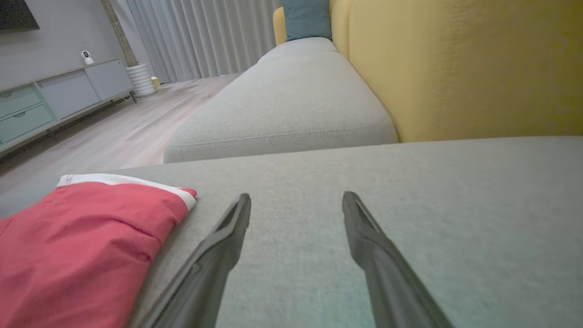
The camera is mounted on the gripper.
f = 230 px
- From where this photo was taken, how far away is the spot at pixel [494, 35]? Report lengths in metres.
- 0.32 meters
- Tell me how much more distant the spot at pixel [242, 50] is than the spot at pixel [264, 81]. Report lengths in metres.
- 2.56 meters
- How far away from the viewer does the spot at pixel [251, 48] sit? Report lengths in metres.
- 3.33 meters
